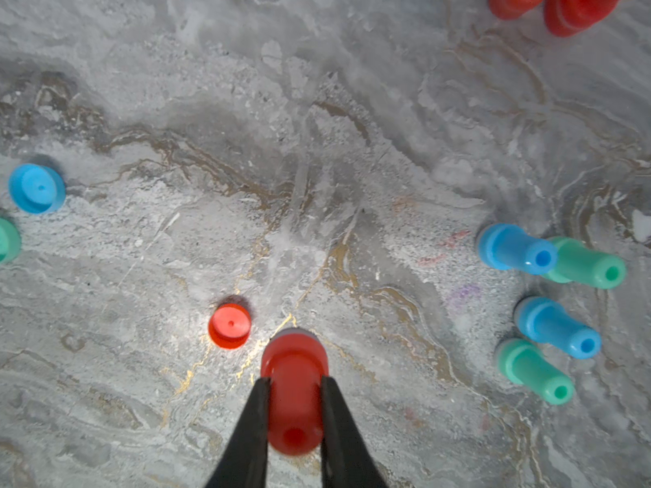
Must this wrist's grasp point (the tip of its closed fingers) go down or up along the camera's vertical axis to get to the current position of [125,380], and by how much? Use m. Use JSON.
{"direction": "down", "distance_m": 0.036}

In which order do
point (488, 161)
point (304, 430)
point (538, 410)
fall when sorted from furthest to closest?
point (538, 410), point (488, 161), point (304, 430)

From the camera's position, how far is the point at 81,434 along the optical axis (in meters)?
0.17

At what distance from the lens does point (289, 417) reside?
0.257 feet

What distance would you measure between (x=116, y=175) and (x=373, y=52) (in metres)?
0.16

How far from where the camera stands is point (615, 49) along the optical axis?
175 millimetres

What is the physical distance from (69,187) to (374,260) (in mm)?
188

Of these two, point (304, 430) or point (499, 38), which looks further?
point (499, 38)

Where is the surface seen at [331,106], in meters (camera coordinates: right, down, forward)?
(0.002, -0.074, 0.158)

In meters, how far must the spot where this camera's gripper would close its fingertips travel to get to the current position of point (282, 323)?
0.08

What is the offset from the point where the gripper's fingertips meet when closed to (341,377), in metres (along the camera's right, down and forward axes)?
(0.019, 0.035, 0.094)

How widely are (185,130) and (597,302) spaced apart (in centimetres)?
28.3

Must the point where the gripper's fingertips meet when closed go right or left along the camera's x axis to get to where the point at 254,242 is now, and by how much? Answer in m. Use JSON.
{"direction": "left", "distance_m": 0.035}

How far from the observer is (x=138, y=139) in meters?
0.15

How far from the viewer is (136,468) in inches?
7.17

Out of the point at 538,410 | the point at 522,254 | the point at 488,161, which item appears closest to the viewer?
the point at 522,254

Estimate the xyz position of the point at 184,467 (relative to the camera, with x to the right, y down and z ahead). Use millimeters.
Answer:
(-100, 147, 187)

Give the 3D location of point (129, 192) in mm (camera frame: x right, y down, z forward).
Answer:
(-117, -28, 151)

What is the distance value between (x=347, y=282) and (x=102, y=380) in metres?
0.17

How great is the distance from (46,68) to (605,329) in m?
0.38

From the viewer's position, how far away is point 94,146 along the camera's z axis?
14.4 cm

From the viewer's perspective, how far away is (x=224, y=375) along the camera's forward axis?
0.18 meters

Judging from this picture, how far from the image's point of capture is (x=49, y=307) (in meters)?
0.16

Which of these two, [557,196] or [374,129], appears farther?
[557,196]

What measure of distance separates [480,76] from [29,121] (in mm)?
260

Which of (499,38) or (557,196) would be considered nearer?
(499,38)

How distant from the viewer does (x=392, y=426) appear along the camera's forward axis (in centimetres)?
20.1
